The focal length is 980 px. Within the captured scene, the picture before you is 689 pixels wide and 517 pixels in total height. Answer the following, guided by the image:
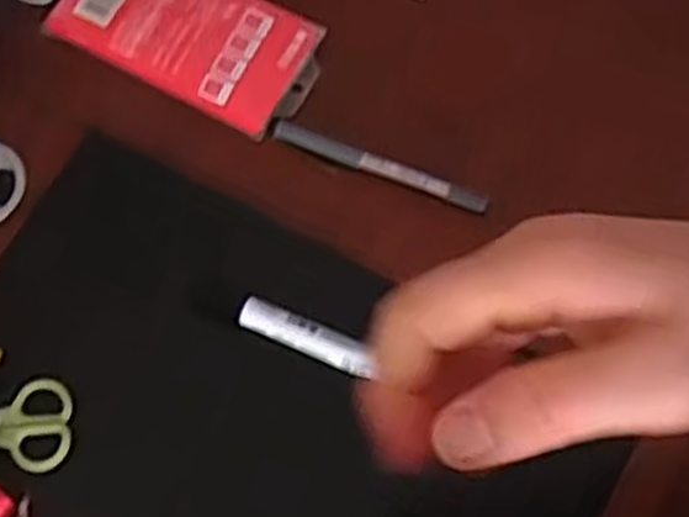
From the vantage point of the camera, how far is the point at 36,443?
540 millimetres

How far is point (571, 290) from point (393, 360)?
0.051 m

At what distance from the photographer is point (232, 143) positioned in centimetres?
61.7

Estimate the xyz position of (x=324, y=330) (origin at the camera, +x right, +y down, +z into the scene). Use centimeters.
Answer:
(-1.1, 4.0, 54.9)

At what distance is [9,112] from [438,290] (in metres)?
0.438

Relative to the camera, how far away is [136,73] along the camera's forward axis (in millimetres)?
631

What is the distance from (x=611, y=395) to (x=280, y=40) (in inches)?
16.94

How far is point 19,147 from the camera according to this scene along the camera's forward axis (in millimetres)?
613

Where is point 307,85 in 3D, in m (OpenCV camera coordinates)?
(-0.023, -0.107, 0.624)

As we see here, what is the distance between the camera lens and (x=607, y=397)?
240 millimetres

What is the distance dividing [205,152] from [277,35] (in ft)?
0.279

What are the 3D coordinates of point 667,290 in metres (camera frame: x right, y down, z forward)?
(0.079, 0.008, 0.244)

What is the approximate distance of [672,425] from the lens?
245 millimetres

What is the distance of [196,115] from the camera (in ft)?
2.062

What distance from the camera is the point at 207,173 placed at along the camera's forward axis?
2.052 ft

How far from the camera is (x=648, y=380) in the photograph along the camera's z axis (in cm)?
24.0
